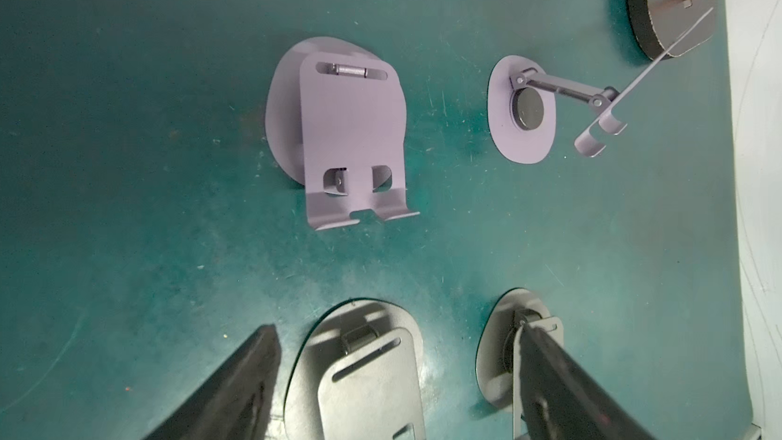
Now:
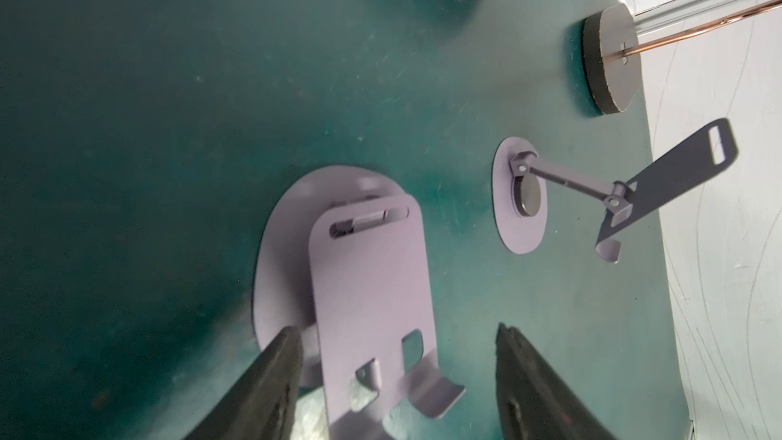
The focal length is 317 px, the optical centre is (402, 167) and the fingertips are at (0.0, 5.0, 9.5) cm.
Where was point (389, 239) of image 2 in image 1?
[368, 88]
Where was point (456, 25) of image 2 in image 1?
out of view
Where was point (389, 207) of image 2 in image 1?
[369, 67]
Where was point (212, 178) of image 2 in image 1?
[243, 24]
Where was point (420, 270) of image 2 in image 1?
[394, 123]
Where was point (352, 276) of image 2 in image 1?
[333, 106]
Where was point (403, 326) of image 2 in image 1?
[374, 159]
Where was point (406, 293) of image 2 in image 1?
[379, 134]
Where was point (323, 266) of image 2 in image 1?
[309, 88]
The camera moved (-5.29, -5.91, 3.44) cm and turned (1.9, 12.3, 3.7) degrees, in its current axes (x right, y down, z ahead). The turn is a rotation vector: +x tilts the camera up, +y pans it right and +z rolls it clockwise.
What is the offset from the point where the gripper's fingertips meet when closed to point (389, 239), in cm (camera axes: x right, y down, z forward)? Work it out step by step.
In image 1: (368, 88)
Lens distortion: small, but non-square pixels can throw off triangulation
Depth by eye ≈ 13.3 cm
Right of the camera ≈ -0.5 cm
Down from the camera ≈ 2.8 cm
From the fingertips = (right, down, depth) - fingertips = (-0.5, 2.8, 13.3) - (0.0, 5.0, 9.5) = (-0.5, -2.2, 3.8) cm
Would closing now pinch that exact spot? no
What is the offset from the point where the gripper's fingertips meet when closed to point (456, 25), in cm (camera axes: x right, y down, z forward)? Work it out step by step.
In image 1: out of view, so can't triangulate
Depth by eye ≈ 20.7 cm
Right of the camera ≈ 3.6 cm
Down from the camera ≈ -8.7 cm
From the fingertips = (right, down, depth) - fingertips = (3.6, -8.7, 20.7) - (0.0, 5.0, 9.5) = (3.6, -13.7, 11.2) cm
Would closing now pinch that exact spot? no
